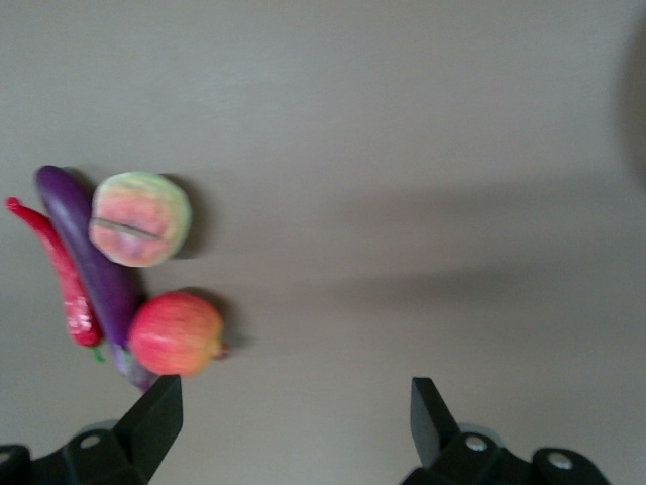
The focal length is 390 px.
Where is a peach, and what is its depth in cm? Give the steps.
Location: (139, 222)
Endpoints: (134, 265), (146, 173)
Apparent size = √((146 - 134)² + (265 - 173)²) = 93 px
Actual size ≈ 7.6 cm
Depth = focal length × actual size / apparent size = 390 × 7.6 / 93 = 31.9 cm
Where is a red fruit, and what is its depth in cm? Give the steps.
Location: (176, 330)
Endpoints: (138, 359), (214, 310)
Apparent size = √((214 - 138)² + (359 - 310)²) = 90 px
Actual size ≈ 7.5 cm
Depth = focal length × actual size / apparent size = 390 × 7.5 / 90 = 32.5 cm
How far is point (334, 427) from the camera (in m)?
0.414
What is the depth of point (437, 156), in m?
0.333
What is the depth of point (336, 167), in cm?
34.3
